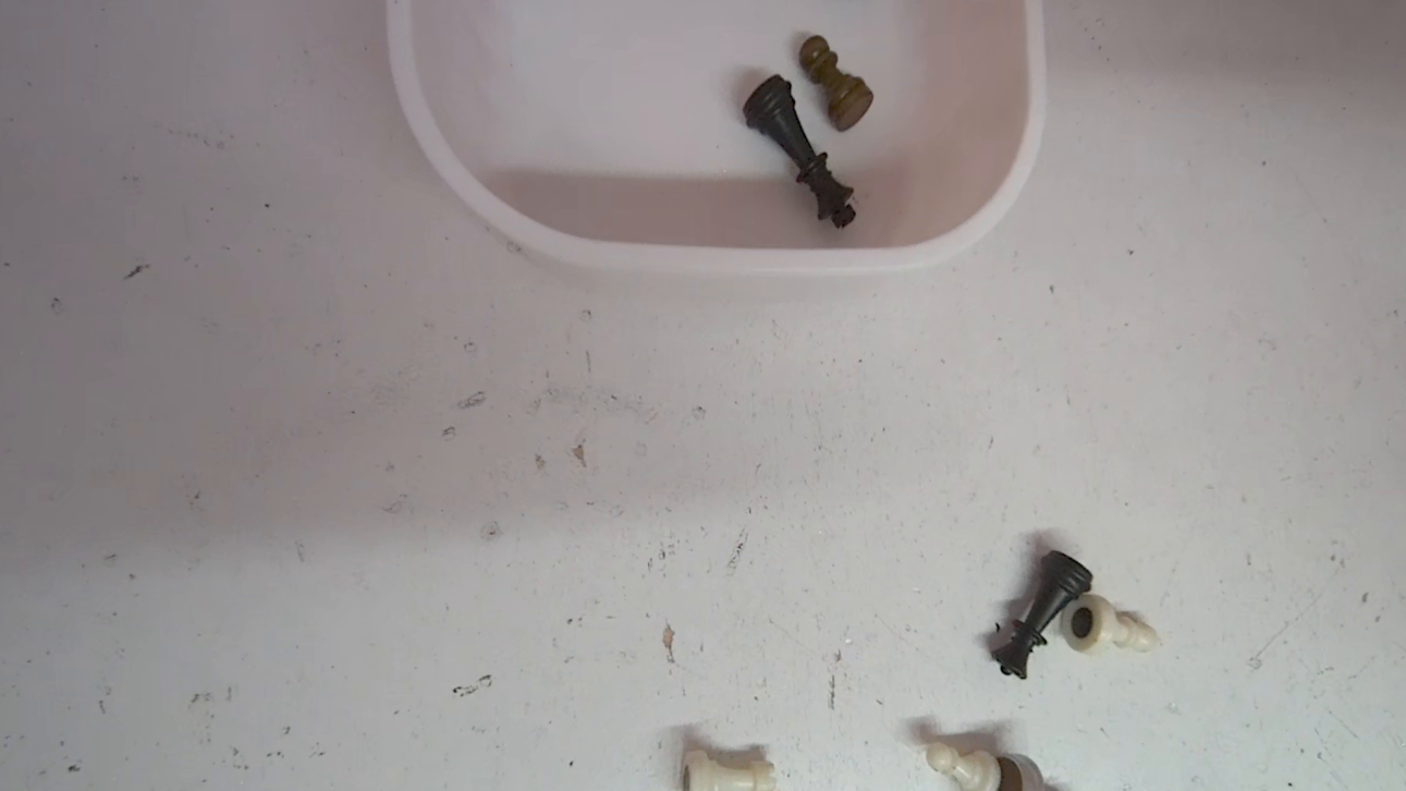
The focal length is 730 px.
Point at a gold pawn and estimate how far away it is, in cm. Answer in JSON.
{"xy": [848, 94], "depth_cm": 24.2}
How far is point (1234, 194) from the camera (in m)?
0.282
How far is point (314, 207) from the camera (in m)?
0.219
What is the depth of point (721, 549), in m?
0.237
